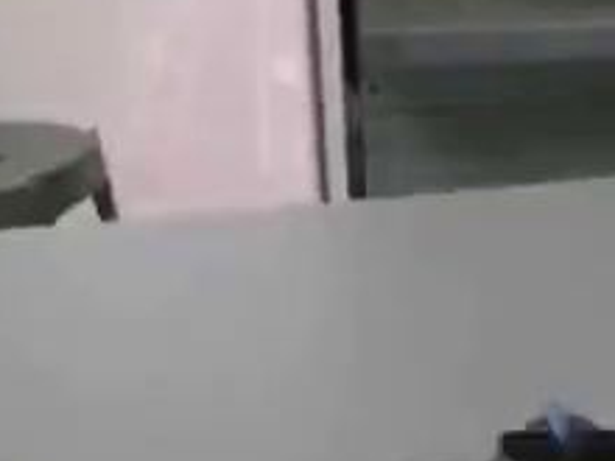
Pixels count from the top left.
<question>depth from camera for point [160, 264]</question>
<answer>40.4 centimeters.</answer>
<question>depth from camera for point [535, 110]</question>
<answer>134.7 centimeters.</answer>
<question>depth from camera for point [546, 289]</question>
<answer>36.0 centimeters.</answer>
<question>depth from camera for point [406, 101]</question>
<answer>133.2 centimeters.</answer>
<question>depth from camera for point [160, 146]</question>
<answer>161.6 centimeters.</answer>
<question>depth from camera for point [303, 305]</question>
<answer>36.4 centimeters.</answer>
